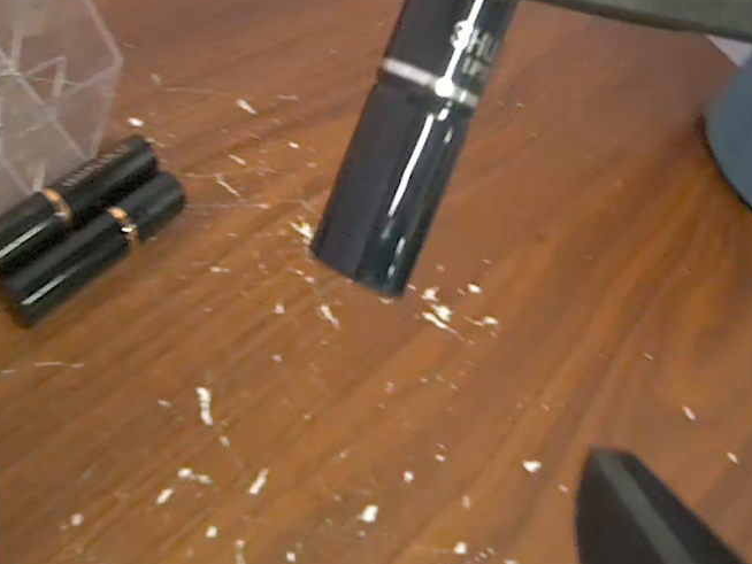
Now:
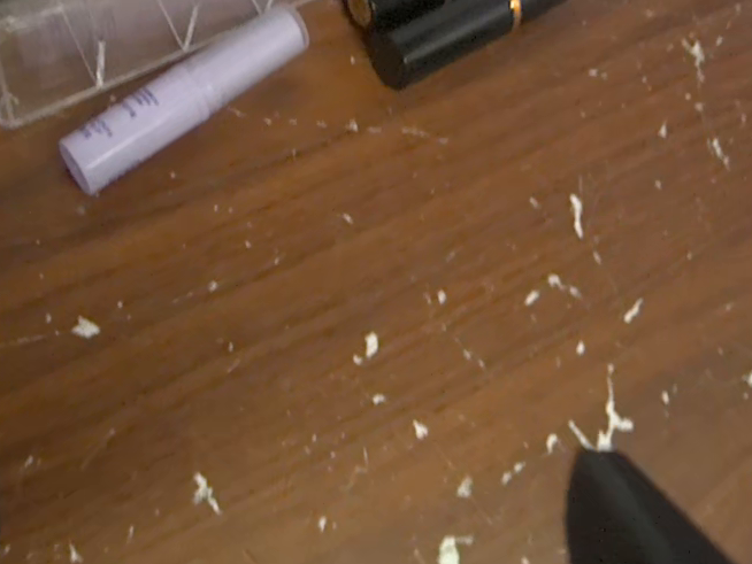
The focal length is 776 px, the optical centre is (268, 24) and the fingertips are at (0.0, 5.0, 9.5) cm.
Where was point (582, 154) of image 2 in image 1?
[208, 347]
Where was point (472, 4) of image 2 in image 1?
[90, 236]
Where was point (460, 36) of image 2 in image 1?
[81, 267]
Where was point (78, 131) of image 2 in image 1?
out of view
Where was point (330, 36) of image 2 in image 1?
out of view
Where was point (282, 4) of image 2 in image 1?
out of view
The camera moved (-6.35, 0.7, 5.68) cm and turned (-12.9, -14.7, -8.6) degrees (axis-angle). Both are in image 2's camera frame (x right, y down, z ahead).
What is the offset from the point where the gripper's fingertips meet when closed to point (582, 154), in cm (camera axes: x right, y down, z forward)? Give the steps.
In image 1: (208, 347)
Lens distortion: small
Without the rotation = (208, 347) rotated by (12.9, 14.7, 8.6) degrees = (374, 161)
Shift in x = 374 - 582 = -208 px
Pixels from centre = 374 - 268 = 106 px
Depth = (focal length * move right - pixels from centre * move ahead) / shift = (776 * (-6.35) - 106 * 5.68) / (-208) = (-4927.6 - 602.08) / (-208) = -5529.68 / (-208) = 26.6 cm
Right of the camera: about 10.8 cm
Down from the camera: about 4.1 cm
Offset = (right, down, depth) - fingertips = (10.8, 4.1, 26.6) - (0.0, 5.0, 9.5) = (10.8, -0.9, 17.1) cm
Between the fingers? no
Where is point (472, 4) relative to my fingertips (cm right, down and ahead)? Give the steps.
In image 1: (90, 236)
Lens distortion: small
Without the rotation = (90, 236) rotated by (12.9, 14.7, 8.6) degrees = (280, 40)
Shift in x = 280 - 472 = -192 px
Pixels from centre = 280 - 268 = 12 px
Depth = (focal length * move right - pixels from centre * move ahead) / shift = (776 * (-6.35) - 12 * 5.68) / (-192) = (-4927.6 - 68.16) / (-192) = -4995.76 / (-192) = 26.0 cm
Right of the camera = (x - centre x) * depth / focal length = (472 - 268) * 26.0 / 776 = 6.8 cm
Down from the camera = (y - centre y) * depth / focal length = (4 - 24) * 26.0 / 776 = -0.7 cm
Offset = (right, down, depth) - fingertips = (6.8, -0.7, 26.0) - (0.0, 5.0, 9.5) = (6.8, -5.7, 16.5) cm
Between the fingers? no
